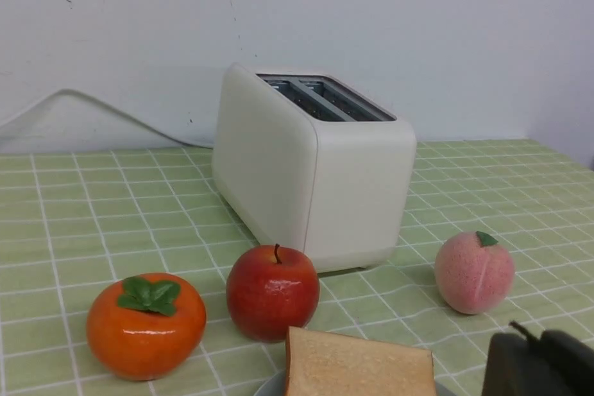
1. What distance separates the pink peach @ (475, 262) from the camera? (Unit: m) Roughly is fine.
0.54 meters
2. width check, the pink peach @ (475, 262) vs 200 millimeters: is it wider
no
